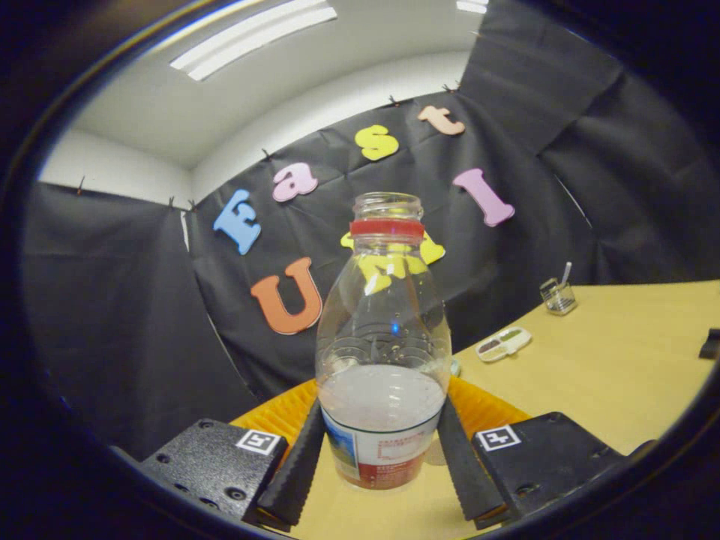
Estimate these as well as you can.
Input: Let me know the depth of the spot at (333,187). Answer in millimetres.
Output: 1060mm from the camera.
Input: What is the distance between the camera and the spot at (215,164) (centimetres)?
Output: Looks like 131.6cm.
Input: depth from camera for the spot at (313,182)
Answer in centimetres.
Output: Looks like 108.9cm.
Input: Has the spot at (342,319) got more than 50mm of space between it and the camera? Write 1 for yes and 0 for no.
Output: 1
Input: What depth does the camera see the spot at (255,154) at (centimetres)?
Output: Close to 124.1cm.
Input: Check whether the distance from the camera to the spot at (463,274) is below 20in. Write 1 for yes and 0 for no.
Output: 0
